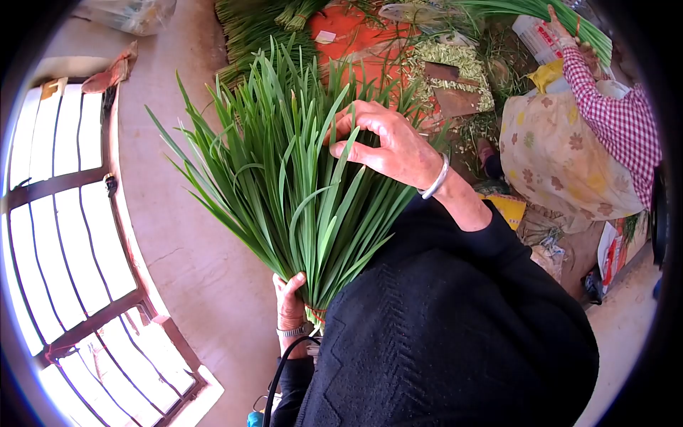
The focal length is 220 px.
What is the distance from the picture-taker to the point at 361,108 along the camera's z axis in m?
0.22

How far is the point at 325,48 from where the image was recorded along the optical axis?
113.3 cm

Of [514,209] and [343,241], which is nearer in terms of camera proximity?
[343,241]

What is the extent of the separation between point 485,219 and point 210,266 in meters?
0.93

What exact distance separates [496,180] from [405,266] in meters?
1.10

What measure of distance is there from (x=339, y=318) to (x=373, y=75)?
1304mm

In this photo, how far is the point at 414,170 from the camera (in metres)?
0.20

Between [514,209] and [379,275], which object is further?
[514,209]

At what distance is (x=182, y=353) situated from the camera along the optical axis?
0.50m

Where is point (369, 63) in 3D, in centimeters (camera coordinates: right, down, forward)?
(20.4, -92.4, 107.3)

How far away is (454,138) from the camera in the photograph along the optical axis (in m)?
1.07

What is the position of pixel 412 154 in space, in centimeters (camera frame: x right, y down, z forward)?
(7.3, -5.9, 19.4)

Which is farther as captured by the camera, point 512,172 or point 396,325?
point 512,172

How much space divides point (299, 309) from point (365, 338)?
23.0cm

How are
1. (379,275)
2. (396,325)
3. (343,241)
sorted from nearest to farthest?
(396,325)
(379,275)
(343,241)

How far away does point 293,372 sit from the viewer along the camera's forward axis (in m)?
0.35

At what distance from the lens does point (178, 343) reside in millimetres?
501

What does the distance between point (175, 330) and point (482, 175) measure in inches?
65.14

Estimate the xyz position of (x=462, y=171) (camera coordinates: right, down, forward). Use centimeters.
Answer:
(75.7, -26.6, 112.0)

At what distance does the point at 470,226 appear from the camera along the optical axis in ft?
0.80

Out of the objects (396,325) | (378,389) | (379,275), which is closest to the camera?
(378,389)

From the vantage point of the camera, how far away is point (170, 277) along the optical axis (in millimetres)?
587

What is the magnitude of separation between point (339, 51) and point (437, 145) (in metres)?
0.87
